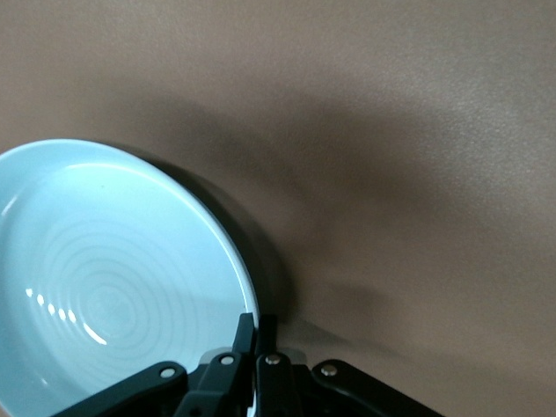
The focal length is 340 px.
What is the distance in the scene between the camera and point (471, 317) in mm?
138

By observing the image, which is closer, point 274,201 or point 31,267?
point 274,201

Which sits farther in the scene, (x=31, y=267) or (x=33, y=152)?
(x=31, y=267)

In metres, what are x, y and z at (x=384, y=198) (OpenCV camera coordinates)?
(0.043, -0.004, 0.138)

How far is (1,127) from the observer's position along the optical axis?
18.1 cm

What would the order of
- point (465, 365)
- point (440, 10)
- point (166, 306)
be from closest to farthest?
point (440, 10) < point (465, 365) < point (166, 306)

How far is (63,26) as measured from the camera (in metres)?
0.160

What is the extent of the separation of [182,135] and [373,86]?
3.35 inches

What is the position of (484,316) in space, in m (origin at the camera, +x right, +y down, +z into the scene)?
(0.084, 0.044, 0.136)

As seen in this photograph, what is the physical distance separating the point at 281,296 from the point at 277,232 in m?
0.031

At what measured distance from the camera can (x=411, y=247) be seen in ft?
0.455

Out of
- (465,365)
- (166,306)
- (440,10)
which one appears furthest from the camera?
(166,306)

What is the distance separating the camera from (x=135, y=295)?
17.6 cm

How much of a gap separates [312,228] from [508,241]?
0.076m

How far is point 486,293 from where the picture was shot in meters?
0.134

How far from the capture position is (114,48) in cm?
15.5

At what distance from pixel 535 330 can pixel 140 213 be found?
17.7cm

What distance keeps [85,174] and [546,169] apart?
7.75 inches

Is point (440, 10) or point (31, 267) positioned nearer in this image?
point (440, 10)

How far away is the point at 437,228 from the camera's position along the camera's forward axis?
135mm

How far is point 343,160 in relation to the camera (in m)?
0.139

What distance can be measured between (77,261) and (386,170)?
164 mm

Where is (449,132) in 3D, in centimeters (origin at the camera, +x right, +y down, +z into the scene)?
(6.4, -2.8, 12.6)
